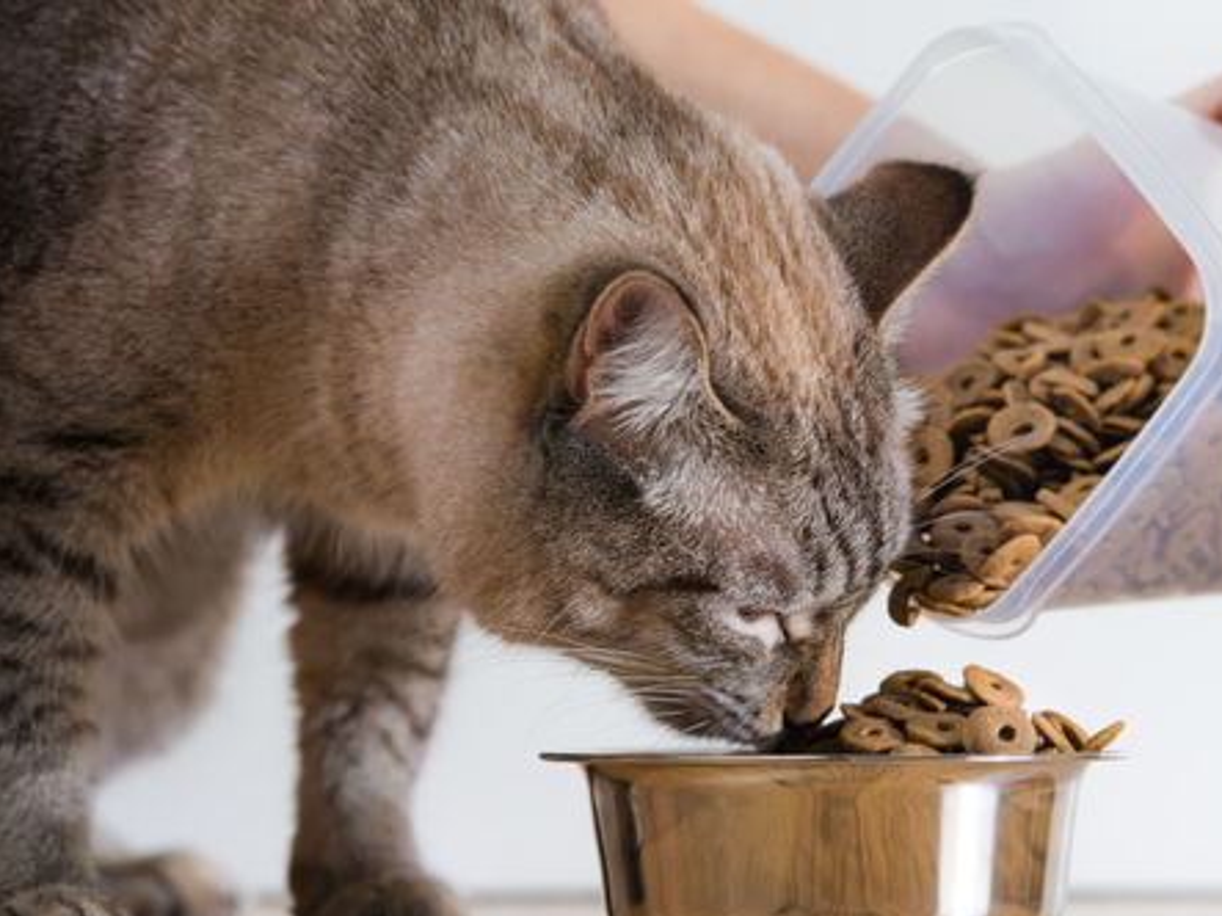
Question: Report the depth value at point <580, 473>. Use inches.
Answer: 21.8 inches

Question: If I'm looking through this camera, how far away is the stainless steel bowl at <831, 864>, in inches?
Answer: 20.0 inches

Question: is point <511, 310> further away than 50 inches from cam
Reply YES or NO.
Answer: NO

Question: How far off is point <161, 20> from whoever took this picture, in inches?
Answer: 23.5 inches

